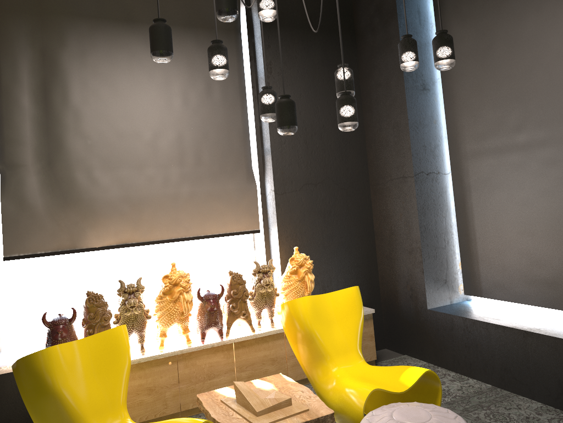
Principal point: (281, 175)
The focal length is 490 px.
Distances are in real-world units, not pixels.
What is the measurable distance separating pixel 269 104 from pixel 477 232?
241 centimetres

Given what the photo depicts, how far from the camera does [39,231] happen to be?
3.90 m

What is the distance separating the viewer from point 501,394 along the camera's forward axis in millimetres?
3628

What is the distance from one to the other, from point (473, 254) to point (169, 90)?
3.17 m

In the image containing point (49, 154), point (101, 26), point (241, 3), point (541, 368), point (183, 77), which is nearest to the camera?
point (541, 368)

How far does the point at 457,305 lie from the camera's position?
4.45 meters

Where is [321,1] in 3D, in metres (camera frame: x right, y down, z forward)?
(0.26, -1.12, 3.11)

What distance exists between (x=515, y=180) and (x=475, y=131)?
1.92 feet

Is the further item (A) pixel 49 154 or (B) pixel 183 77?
(B) pixel 183 77

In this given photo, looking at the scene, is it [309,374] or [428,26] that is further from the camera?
[428,26]

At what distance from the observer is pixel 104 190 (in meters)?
4.13

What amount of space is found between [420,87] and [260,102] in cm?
205

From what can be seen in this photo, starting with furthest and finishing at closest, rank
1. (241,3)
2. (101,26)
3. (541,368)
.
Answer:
(241,3) → (101,26) → (541,368)

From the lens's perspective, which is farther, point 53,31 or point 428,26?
point 428,26

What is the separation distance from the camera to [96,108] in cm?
417

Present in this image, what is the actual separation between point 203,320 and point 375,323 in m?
2.00

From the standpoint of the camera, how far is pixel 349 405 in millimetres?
2908

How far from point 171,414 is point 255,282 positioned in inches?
45.5

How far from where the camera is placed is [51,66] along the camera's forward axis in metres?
4.04

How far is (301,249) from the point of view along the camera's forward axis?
4.67m

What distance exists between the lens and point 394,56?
4.64 m

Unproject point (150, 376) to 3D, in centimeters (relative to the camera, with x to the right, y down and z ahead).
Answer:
(-96, 147, 359)

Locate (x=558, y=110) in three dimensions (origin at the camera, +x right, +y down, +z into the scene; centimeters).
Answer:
(208, -49, 365)
